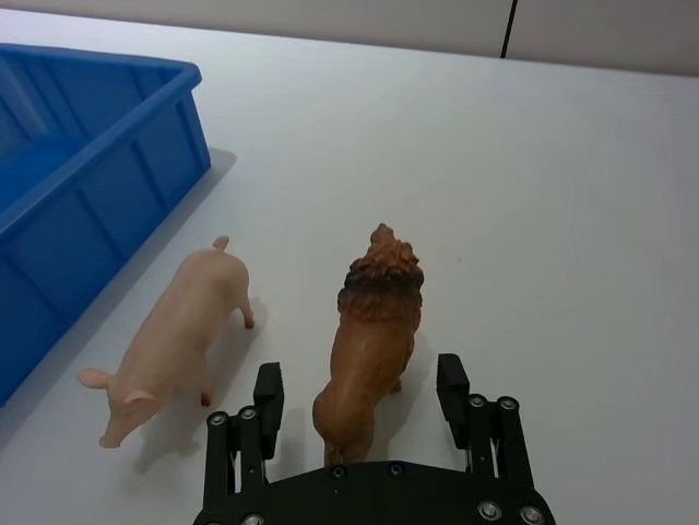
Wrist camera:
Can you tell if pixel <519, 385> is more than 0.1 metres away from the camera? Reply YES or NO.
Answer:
YES.
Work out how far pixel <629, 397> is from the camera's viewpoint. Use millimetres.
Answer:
193 millimetres.
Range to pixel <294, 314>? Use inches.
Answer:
9.1 inches.
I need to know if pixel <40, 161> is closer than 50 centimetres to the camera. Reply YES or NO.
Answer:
YES.
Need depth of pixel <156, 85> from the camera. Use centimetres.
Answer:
29.2 centimetres.
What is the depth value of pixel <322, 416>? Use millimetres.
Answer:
151 millimetres.
